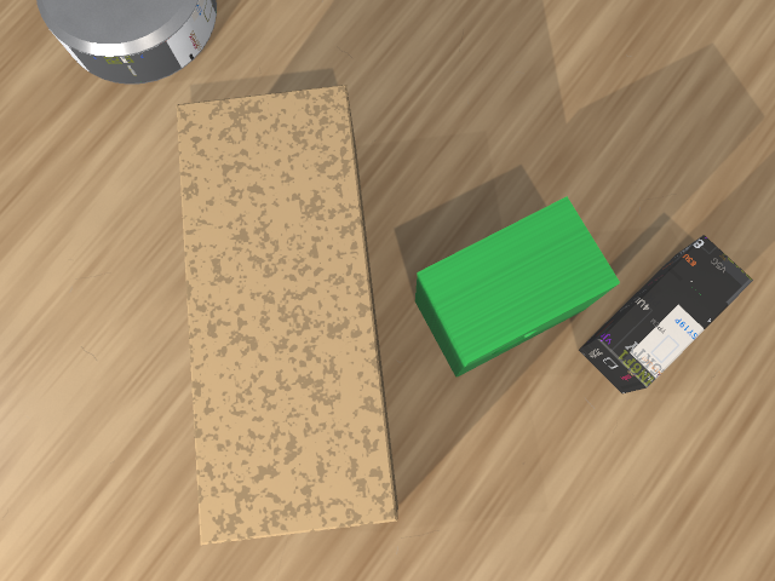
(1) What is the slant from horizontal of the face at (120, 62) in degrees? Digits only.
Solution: 89
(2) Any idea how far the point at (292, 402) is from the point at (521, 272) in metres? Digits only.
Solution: 0.106
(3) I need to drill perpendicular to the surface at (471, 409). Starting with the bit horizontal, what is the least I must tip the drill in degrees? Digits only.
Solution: 90
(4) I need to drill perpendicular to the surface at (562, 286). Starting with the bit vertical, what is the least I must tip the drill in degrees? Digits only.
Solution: 0
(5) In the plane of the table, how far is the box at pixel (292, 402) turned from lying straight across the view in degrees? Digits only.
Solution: 83
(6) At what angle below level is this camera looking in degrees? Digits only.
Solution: 77
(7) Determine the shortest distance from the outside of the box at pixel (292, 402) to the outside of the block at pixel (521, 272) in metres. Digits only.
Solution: 0.020
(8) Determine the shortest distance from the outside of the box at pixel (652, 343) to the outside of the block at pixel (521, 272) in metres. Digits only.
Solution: 0.011
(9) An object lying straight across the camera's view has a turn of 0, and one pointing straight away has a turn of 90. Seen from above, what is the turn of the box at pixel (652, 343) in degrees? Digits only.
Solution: 43
